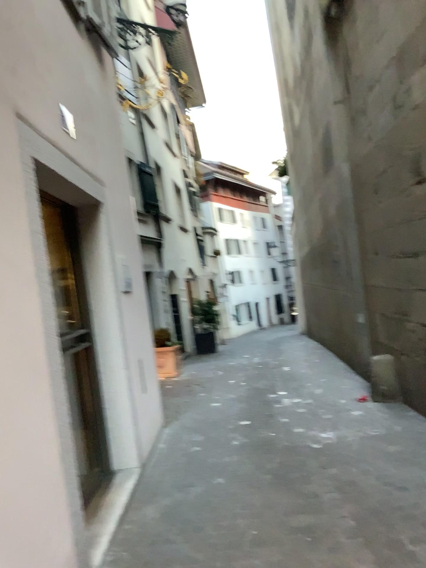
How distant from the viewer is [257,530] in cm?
261

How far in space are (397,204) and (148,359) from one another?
270cm

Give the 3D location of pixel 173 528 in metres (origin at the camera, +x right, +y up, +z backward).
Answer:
(-0.22, -1.44, -2.72)

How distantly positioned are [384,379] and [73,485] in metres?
3.59

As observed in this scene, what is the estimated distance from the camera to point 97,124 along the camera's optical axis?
3820mm

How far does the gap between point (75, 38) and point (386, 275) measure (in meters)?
3.42

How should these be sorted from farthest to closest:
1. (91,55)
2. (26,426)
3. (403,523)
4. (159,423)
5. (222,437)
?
1. (159,423)
2. (222,437)
3. (91,55)
4. (403,523)
5. (26,426)

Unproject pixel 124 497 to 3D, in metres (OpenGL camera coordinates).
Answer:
(-0.59, -1.47, -3.18)

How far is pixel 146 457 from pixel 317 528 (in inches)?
69.8

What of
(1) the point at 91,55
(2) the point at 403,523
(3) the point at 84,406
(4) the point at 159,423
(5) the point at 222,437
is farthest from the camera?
(4) the point at 159,423

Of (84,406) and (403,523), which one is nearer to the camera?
(403,523)

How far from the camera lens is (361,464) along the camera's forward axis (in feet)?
10.9

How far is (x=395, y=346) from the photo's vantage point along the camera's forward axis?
4629 millimetres

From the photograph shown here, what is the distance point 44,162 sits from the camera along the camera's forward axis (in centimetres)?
244

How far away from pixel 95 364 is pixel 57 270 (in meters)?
0.76

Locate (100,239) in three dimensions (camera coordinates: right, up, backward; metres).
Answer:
(-0.86, 0.29, -3.63)

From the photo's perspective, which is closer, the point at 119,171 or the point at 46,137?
the point at 46,137

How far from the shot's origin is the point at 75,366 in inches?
142

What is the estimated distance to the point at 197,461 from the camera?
12.4ft

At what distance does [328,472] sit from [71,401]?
1.87m

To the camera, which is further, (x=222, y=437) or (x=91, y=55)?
(x=222, y=437)

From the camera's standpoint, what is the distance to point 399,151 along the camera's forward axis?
13.7 ft

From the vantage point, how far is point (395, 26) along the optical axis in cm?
401
